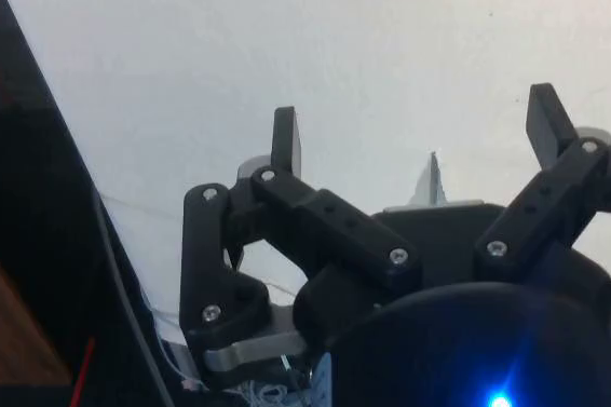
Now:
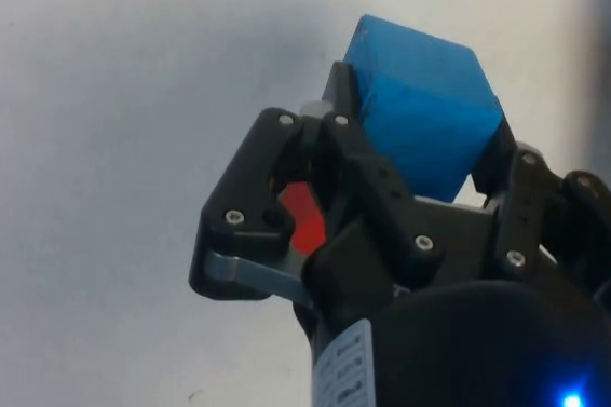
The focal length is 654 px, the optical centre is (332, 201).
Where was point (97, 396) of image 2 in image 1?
[218, 116]
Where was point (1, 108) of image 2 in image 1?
out of view
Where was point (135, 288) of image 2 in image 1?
[243, 8]
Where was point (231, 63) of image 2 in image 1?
out of view
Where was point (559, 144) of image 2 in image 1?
out of view
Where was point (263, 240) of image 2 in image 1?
moved
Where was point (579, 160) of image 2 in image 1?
out of view
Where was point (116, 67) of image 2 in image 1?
out of view
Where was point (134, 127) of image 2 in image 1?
out of view
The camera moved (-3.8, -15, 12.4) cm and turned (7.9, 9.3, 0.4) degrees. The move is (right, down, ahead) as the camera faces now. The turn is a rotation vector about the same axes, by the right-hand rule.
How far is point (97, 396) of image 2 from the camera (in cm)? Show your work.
Same point in image 1: (218, 116)
Lens distortion: small
Without the rotation = (218, 116) rotated by (-7.9, -9.3, -0.4) degrees = (105, 206)
Parallax in y = 206 - 396 = -190 px
Pixels from centre = 206 - 201 = 5 px
Depth = (focal length * move down - pixels from centre * move ahead) / parallax = (654 * (-15) - 5 * 12.4) / (-190) = (-9810 - 62) / (-190) = -9872 / (-190) = 52.0 cm
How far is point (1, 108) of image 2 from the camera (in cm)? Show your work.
Same point in image 1: out of view, so can't triangulate
Depth by eye: about 36.1 cm
